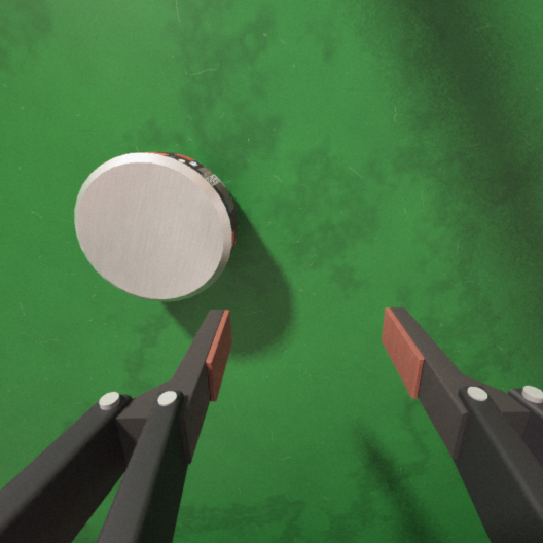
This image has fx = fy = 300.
Prompt: How far is the can from the end effector fingertips?
Response: 3.8 in

Prompt: How far across, left or right, is the spot at <324, 306> from the jaws?
Response: right by 0.8 in

Prompt: You're looking through the wrist camera. How would you move to aim straight at the spot at <275, 375>?
Response: left by 0.7 in, down by 3.9 in

Prompt: By how much should the gripper move forward to bring its tips level with the spot at <324, 306>?
Response: 3.2 in

